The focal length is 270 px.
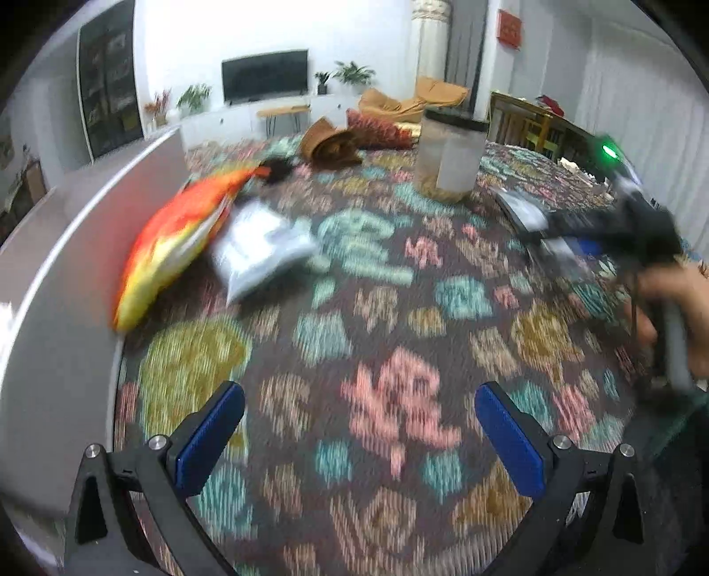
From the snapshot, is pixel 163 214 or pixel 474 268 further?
pixel 474 268

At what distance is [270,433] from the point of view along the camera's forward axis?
132mm

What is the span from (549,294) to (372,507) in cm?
23.4

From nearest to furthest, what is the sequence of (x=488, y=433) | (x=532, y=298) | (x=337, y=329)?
(x=488, y=433), (x=337, y=329), (x=532, y=298)

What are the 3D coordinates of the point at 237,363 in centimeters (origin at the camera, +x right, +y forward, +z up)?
(-7.7, 15.8, -3.7)

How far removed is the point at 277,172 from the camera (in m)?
0.32

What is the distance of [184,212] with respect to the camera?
0.18 metres

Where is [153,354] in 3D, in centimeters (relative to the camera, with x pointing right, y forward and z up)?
(-14.9, 15.4, -3.6)

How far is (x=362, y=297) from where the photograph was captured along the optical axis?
20.1cm

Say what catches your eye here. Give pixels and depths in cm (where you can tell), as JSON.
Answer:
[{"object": "pale grey wrapped pack", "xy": [257, 248], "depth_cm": 18.5}, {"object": "patterned rug", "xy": [380, 319], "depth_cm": 18.8}, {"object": "red cushion", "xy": [376, 129], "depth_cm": 41.5}, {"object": "grey panel", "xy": [79, 248]}]

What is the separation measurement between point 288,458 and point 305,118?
2.75 meters

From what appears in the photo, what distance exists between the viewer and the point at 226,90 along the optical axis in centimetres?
181.0

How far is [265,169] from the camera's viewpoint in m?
0.30

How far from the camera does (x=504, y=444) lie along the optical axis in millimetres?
79

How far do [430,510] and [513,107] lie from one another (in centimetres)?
272.2

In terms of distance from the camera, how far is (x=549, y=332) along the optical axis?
0.18 meters

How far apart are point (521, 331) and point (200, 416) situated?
0.21 m
